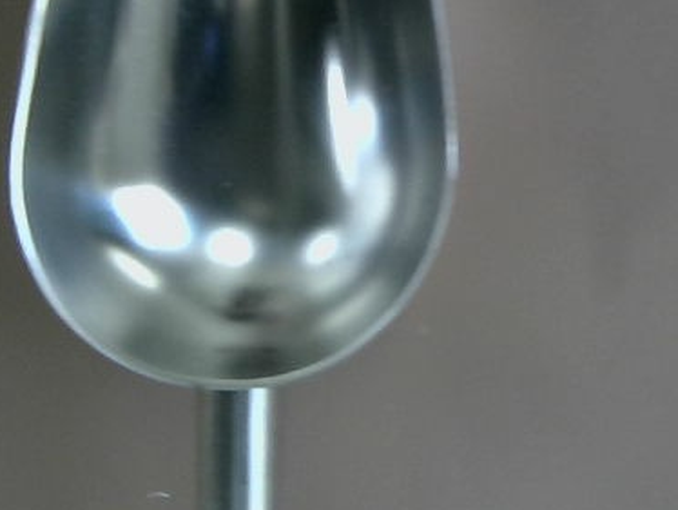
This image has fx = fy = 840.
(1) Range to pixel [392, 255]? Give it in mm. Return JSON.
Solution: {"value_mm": 220}
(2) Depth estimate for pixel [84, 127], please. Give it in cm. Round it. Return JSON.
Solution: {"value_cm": 22}
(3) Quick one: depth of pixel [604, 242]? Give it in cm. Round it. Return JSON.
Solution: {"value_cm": 22}
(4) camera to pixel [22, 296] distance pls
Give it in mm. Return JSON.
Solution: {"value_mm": 249}
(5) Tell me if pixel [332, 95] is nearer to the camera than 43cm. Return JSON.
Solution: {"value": true}
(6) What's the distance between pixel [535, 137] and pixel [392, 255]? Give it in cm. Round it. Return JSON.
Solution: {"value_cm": 5}
